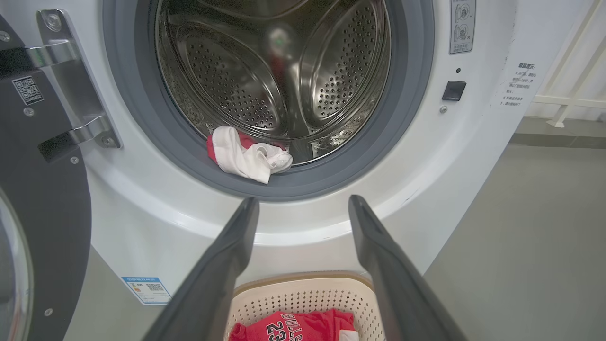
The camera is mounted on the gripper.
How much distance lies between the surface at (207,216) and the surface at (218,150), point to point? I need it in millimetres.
105 millimetres
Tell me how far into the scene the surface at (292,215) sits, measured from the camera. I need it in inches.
14.5 inches
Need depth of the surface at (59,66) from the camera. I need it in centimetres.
20.5 centimetres
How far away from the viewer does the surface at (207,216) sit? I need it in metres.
0.354 metres
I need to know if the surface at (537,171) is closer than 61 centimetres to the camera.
no
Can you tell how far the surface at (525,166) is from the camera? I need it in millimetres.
993 millimetres
